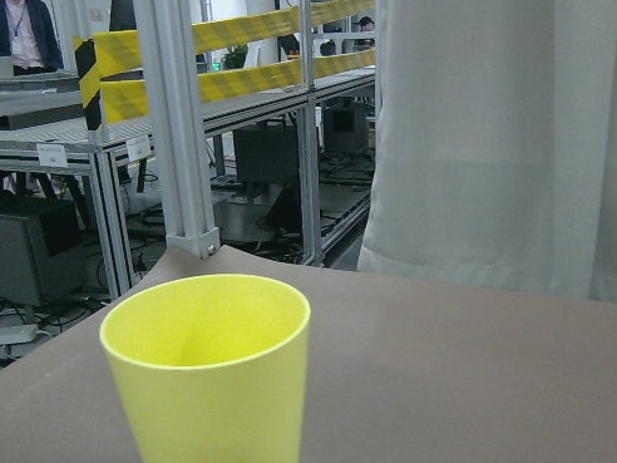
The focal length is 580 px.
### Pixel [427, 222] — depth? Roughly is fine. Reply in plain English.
The camera sees pixel [427, 222] at a depth of 104 cm.

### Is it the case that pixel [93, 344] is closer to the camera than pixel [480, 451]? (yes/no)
no

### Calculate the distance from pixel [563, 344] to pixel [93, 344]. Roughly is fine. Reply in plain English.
distance from pixel [563, 344] to pixel [93, 344] is roughly 31 cm

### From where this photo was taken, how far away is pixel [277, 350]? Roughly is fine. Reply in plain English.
The distance between the lens and pixel [277, 350] is 20 cm.

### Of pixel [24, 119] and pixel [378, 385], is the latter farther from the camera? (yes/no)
no

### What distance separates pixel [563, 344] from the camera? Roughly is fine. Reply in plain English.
Judging by eye, pixel [563, 344] is 36 cm from the camera.

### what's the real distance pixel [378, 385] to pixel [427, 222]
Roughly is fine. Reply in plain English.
Measured in 3D, the distance from pixel [378, 385] to pixel [427, 222] is 74 cm.

